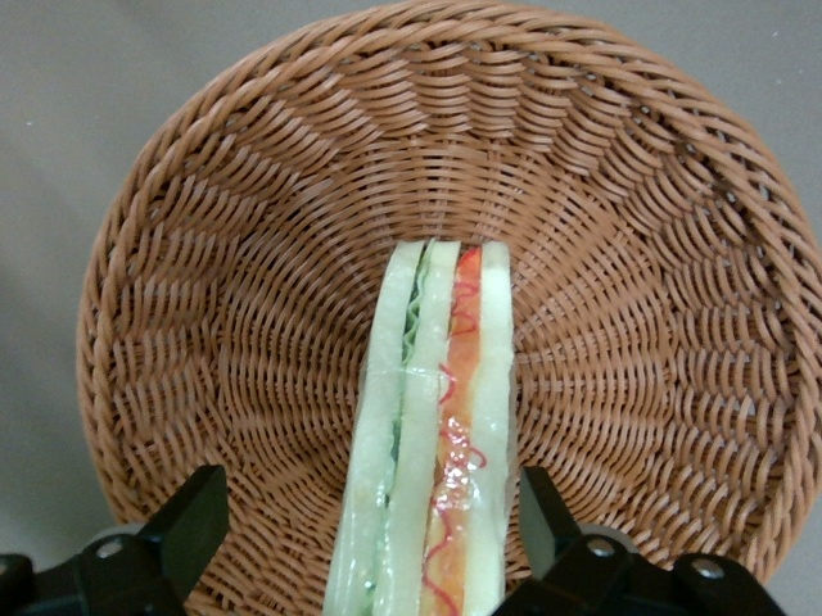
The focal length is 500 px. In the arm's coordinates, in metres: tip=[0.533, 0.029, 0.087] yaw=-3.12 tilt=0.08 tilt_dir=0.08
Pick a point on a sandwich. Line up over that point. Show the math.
Sandwich: pixel (437, 422)
Going straight down, the gripper lands at: (377, 474)
Gap right in the picture ~ 0.019 m
Gap up in the picture ~ 0.017 m
Picture right, in the arm's axes = (cos(yaw), sin(yaw)) = (cos(-3.12), sin(-3.12)) = (-1.000, -0.022)
Picture up, in the arm's axes = (-sin(yaw), cos(yaw)) = (0.022, -1.000)
Move = gap right * picture right + gap up * picture up = 0.019 * (-1.000, -0.022) + 0.017 * (0.022, -1.000) = (-0.019, -0.017) m
Target = tip + move = (0.533, 0.029) + (-0.019, -0.017) = (0.514, 0.012) m
Length of the move = sqrt((-0.019)**2 + (-0.017)**2) = 0.025 m
Lined up already (within 0.02 m)? 0.025 >= 0.02, so no
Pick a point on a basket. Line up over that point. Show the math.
Basket: pixel (257, 257)
Going straight down, the gripper lands at: (377, 474)
Gap right in the picture ~ -0.067 m
Gap up in the picture ~ 0.066 m
Picture right, in the arm's axes = (cos(yaw), sin(yaw)) = (cos(-3.12), sin(-3.12)) = (-1.000, -0.022)
Picture up, in the arm's axes = (-sin(yaw), cos(yaw)) = (0.022, -1.000)
Move = gap right * picture right + gap up * picture up = -0.067 * (-1.000, -0.022) + 0.066 * (0.022, -1.000) = (0.068, -0.065) m
Target = tip + move = (0.533, 0.029) + (0.068, -0.065) = (0.601, -0.036) m
Length of the move = sqrt(0.068**2 + (-0.065)**2) = 0.094 m
Lined up already (within 0.02 m)? 0.094 >= 0.02, so no
